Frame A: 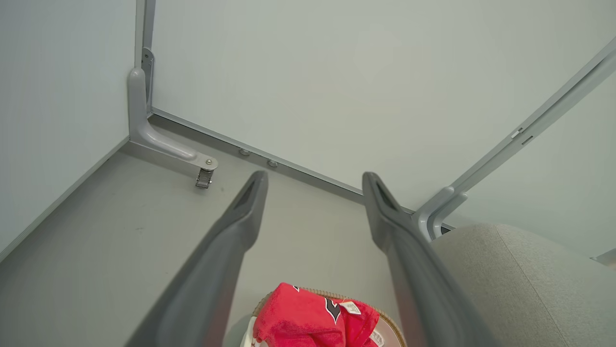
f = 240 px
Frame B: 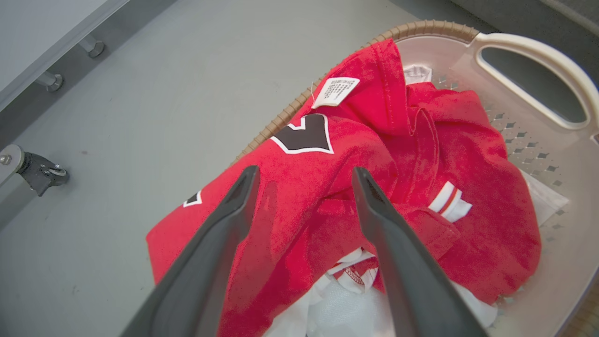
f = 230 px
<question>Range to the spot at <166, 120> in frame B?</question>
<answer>That's 38.8 cm.</answer>
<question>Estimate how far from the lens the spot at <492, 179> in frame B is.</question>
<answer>It's 18.0 cm away.</answer>
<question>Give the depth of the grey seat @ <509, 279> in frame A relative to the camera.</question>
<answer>45.2 cm from the camera.</answer>
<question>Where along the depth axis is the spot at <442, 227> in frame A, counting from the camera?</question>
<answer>The spot at <442, 227> in frame A sits about 96.3 cm away.</answer>
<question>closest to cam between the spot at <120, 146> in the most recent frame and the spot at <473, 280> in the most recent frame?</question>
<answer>The spot at <473, 280> in the most recent frame is closer to the camera.</answer>
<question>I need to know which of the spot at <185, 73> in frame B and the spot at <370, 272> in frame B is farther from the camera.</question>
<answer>That would be the spot at <185, 73> in frame B.</answer>
